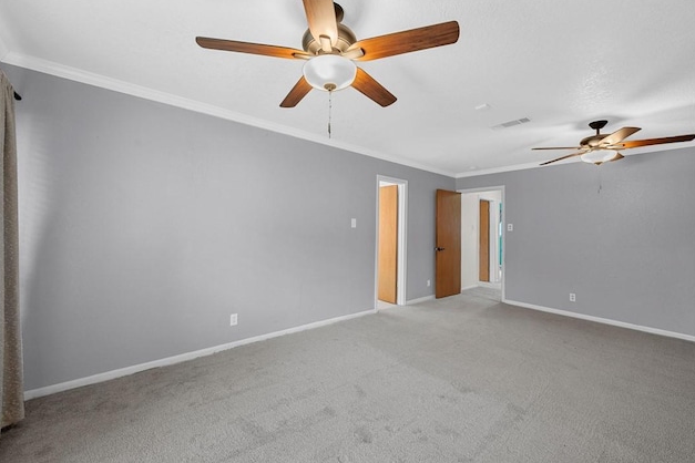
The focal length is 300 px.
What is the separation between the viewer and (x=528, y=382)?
2.52 meters

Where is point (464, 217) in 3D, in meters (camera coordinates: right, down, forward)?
(2.62, -0.31, 6.63)

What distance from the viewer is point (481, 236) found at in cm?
758

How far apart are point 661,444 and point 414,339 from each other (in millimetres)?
2015

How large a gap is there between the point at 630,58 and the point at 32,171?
4328mm

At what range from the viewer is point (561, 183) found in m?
4.70

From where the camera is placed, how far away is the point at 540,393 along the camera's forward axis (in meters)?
2.35

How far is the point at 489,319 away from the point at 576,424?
2.36m

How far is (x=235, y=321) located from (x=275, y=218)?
120cm

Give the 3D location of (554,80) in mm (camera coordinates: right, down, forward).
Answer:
(1629, -1190, 2340)

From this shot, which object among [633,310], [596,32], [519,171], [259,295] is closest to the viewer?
[596,32]

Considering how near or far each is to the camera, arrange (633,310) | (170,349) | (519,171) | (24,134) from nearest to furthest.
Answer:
(24,134), (170,349), (633,310), (519,171)

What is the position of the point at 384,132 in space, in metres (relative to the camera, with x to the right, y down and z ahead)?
(0.45, -1.23, 3.69)

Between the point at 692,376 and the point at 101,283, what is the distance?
5219 mm

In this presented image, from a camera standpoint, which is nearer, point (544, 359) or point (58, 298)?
point (58, 298)

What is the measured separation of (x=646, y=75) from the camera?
223cm

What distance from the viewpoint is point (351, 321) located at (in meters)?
4.09

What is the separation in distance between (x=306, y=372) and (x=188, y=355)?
1190mm

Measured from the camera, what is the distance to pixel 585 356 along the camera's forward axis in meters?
3.08

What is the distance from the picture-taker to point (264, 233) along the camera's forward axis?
3.37 meters

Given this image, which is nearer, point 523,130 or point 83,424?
point 83,424

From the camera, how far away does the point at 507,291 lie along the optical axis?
5.31m

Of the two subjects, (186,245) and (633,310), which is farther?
(633,310)
